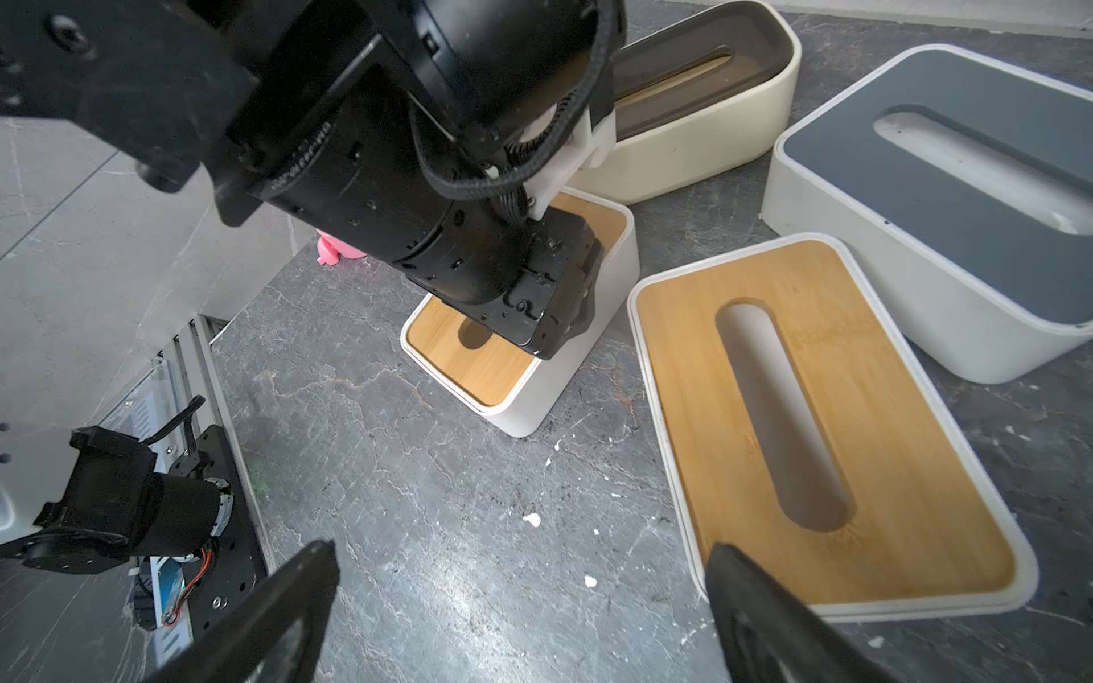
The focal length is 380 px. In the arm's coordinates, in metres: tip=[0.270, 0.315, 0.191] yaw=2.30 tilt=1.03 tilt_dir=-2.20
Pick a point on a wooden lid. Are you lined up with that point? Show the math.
Wooden lid: at (912, 539)
Spot straight below the gripper: (623, 575)
Offset right in the picture ~ 0.129 m
Offset up in the picture ~ 0.012 m
Picture right, in the arm's axes = (cos(yaw), sin(yaw)) = (cos(2.30), sin(2.30)) = (-0.666, 0.746)
Picture up, in the arm's axes = (-sin(yaw), cos(yaw)) = (-0.746, -0.666)
Move = offset right * picture right + offset up * picture up = 0.129 * (-0.666, 0.746) + 0.012 * (-0.746, -0.666) = (-0.095, 0.088) m
Goal = tip + move = (0.270, 0.315) + (-0.095, 0.088) = (0.175, 0.403) m
Length of the move = sqrt((-0.095)**2 + 0.088**2) = 0.129 m
Lined up (within 0.02 m)? 0.129 >= 0.02, so no
